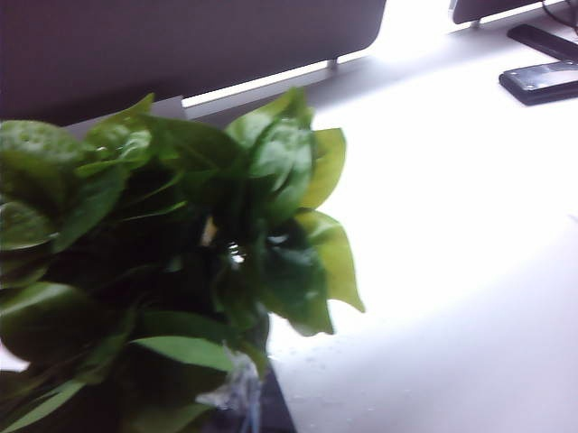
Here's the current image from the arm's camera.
Of the spot at pixel (153, 279) and the spot at pixel (562, 305), the more distant from the viewpoint is the spot at pixel (562, 305).
The distance of the spot at pixel (153, 279) from the spot at pixel (364, 225) is about 372 mm.
Along the camera's viewing axis, the spot at pixel (525, 226) is 546 mm out.
The picture puts the spot at pixel (311, 72) at a depth of 792 mm.
The estimated depth of the spot at pixel (124, 346) from the camera is 174 mm.
